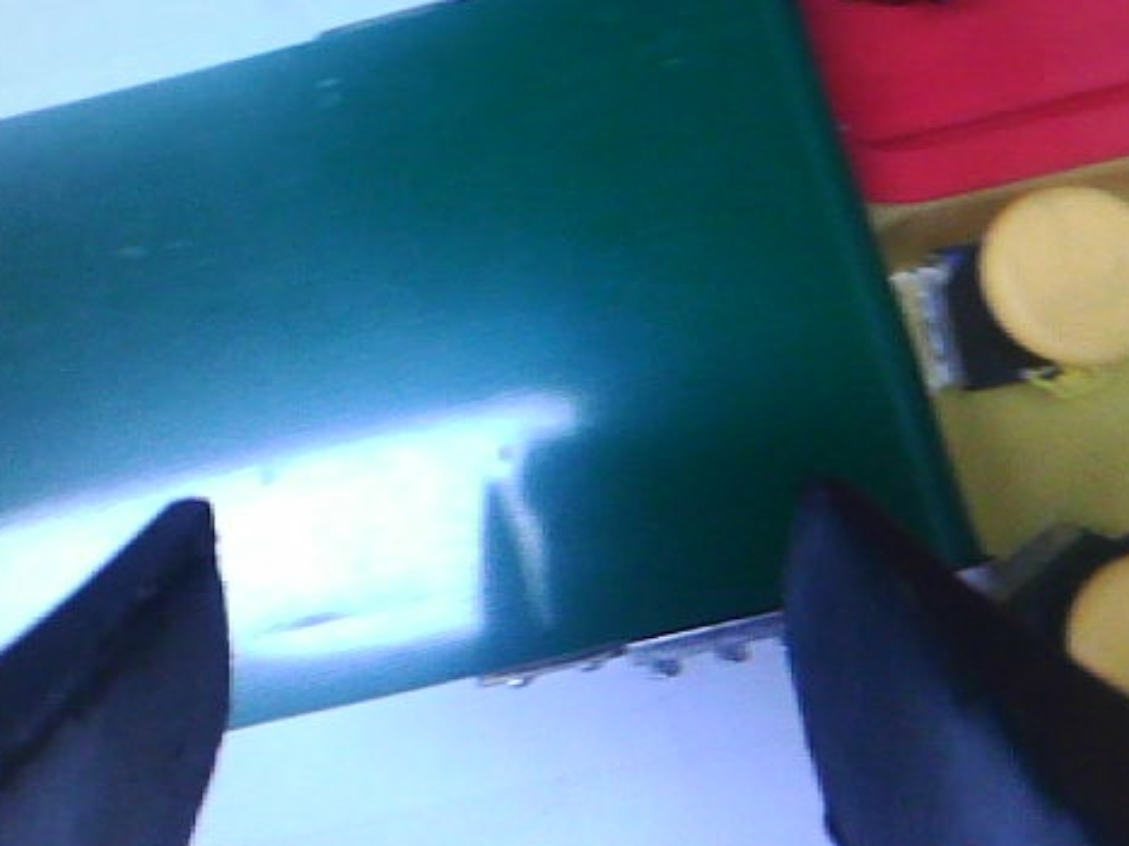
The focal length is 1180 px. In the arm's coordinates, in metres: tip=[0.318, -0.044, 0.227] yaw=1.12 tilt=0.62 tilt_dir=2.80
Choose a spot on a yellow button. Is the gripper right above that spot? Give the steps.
Yellow button: pixel (1079, 285)
Going straight down, the gripper lands at: (581, 573)
Error right in the picture ≈ 0.105 m
Error up in the picture ≈ 0.055 m
Picture right, in the arm's axes = (cos(yaw), sin(yaw)) = (cos(1.12), sin(1.12)) = (0.436, 0.900)
Picture up, in the arm's axes = (-sin(yaw), cos(yaw)) = (-0.900, 0.436)
Move = error right × picture right + error up × picture up = 0.105 × (0.436, 0.900) + 0.055 × (-0.900, 0.436) = (-0.004, 0.118) m
New position = tip + move = (0.318, -0.044) + (-0.004, 0.118) = (0.314, 0.074) m
Length of the move = √((-0.004)² + 0.118²) = 0.118 m
Lined up (within 0.02 m)? 0.118 ≥ 0.02, so no
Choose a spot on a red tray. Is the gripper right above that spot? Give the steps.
Red tray: pixel (1113, 30)
Going straight down, the gripper lands at: (581, 573)
Error right in the picture ≈ 0.149 m
Error up in the picture ≈ 0.141 m
Picture right, in the arm's axes = (cos(yaw), sin(yaw)) = (cos(1.12), sin(1.12)) = (0.436, 0.900)
Picture up, in the arm's axes = (-sin(yaw), cos(yaw)) = (-0.900, 0.436)
Move = error right × picture right + error up × picture up = 0.149 × (0.436, 0.900) + 0.141 × (-0.900, 0.436) = (-0.062, 0.196) m
New position = tip + move = (0.318, -0.044) + (-0.062, 0.196) = (0.256, 0.152) m
Length of the move = √((-0.062)² + 0.196²) = 0.206 m
Lined up (within 0.02 m)? 0.206 ≥ 0.02, so no
